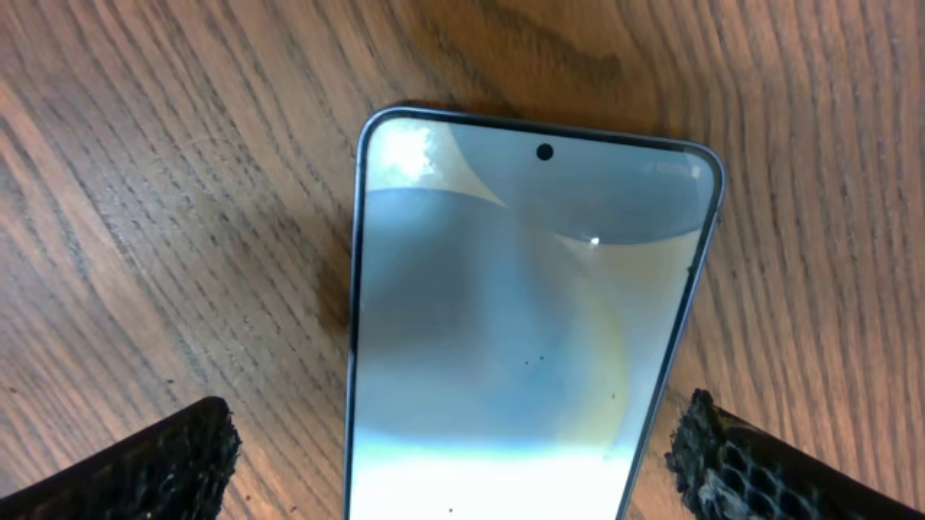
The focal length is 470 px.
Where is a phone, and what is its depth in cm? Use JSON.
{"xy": [535, 224], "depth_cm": 10.5}
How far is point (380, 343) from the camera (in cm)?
11.7
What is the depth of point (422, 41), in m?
0.10
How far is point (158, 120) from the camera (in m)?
0.10
